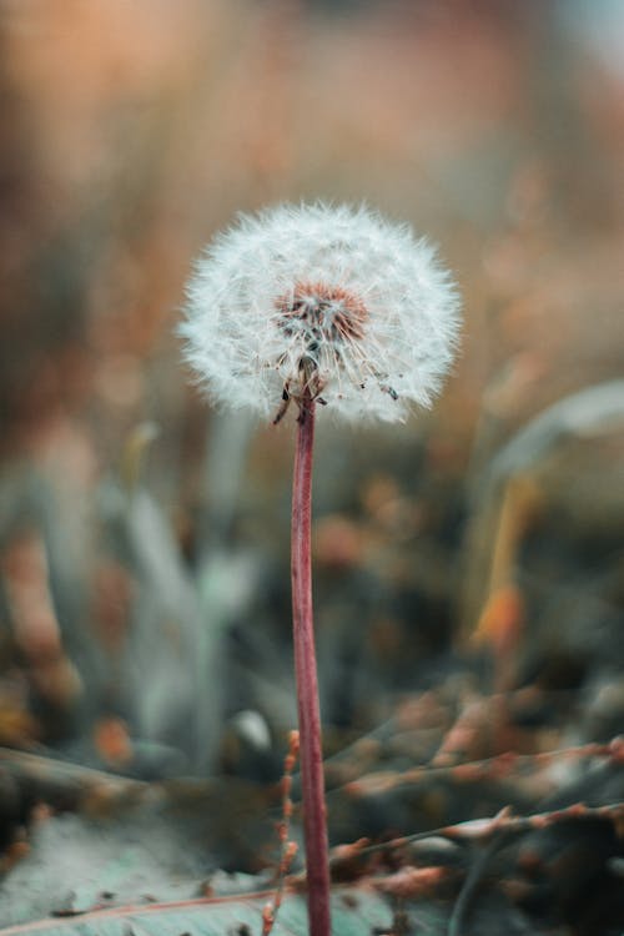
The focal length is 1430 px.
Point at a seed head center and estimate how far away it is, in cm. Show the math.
Pixel: (322, 315)
Edge pixels: (277, 307), (366, 321)
Span in pixels = √((366 - 277)² + (321 - 307)²) = 90 px
True span ≈ 1.5 cm
Depth = focal length · true span / span in pixels = 1430 · 1.5 / 90 = 23.8 cm
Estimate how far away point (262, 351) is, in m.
0.234
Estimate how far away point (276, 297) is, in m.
0.236
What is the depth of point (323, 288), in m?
0.234
